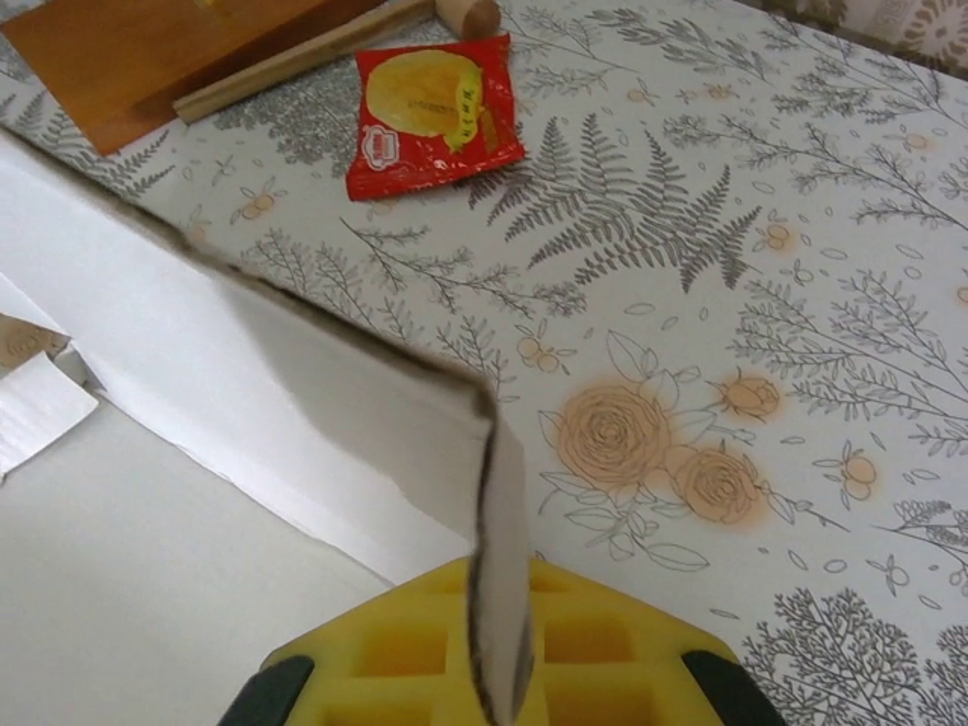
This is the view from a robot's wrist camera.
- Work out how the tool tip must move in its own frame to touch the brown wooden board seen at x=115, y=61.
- Left 20.0 cm / up 8.6 cm / forward 28.6 cm.
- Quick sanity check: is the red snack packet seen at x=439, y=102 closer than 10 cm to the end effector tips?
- No.
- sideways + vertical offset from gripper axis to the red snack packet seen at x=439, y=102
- Left 2.4 cm / up 6.5 cm.
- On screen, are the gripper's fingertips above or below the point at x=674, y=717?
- Above.
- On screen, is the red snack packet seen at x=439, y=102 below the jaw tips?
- No.
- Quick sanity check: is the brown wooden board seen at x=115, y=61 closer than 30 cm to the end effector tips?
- No.
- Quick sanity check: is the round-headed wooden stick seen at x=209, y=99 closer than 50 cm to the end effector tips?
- Yes.
